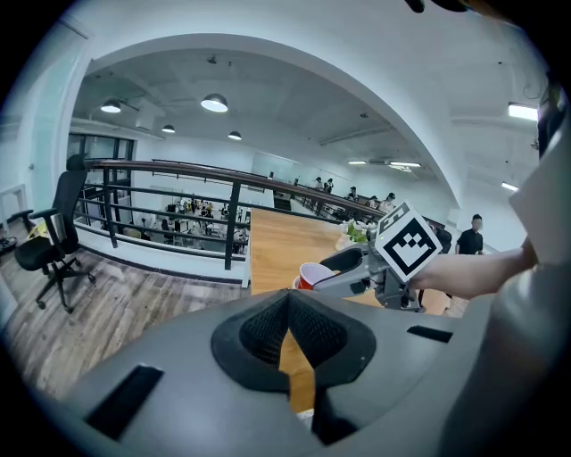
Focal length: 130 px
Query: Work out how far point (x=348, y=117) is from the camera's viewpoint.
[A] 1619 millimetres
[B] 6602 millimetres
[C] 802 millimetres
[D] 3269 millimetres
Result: D
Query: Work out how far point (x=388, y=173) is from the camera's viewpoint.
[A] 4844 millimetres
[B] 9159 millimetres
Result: A
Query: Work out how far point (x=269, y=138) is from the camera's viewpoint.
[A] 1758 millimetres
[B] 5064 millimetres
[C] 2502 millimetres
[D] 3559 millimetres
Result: B
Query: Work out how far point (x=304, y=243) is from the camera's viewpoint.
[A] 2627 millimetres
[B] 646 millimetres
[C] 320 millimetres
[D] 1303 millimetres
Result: B
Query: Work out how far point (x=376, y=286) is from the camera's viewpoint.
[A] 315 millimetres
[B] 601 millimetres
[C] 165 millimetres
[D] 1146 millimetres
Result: C
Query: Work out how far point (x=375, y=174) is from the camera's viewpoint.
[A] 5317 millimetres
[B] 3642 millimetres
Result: A
